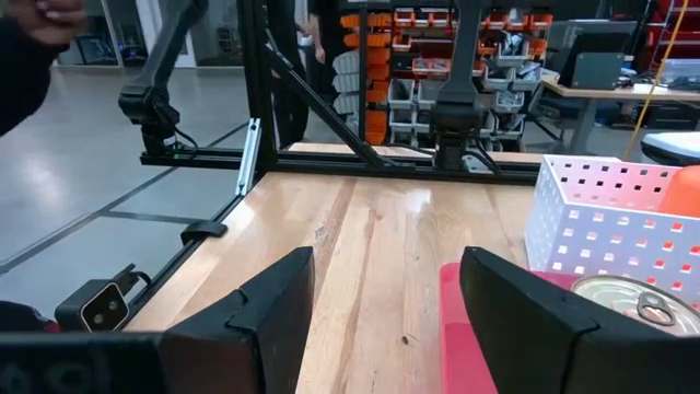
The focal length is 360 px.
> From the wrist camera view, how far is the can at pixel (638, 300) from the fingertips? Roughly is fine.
27 centimetres.
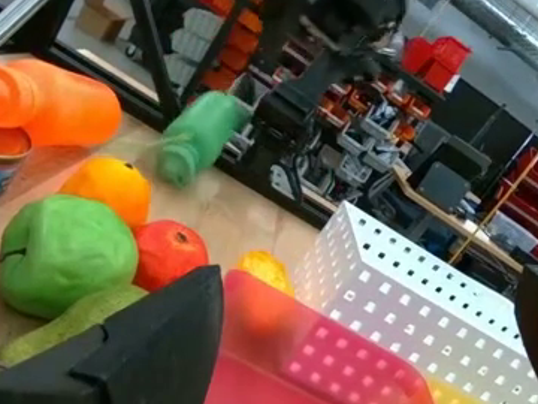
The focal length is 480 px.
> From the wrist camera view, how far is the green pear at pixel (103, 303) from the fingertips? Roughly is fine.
20 centimetres.
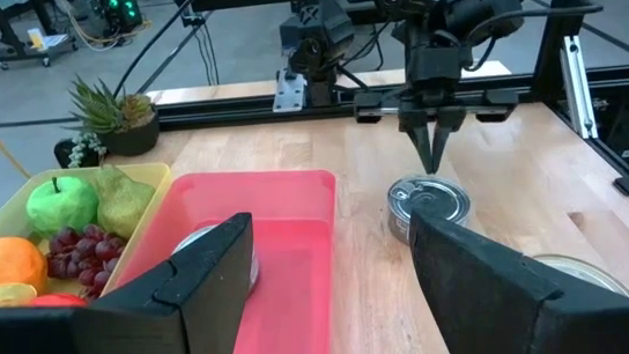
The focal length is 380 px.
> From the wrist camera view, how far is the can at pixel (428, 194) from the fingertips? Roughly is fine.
32 centimetres.
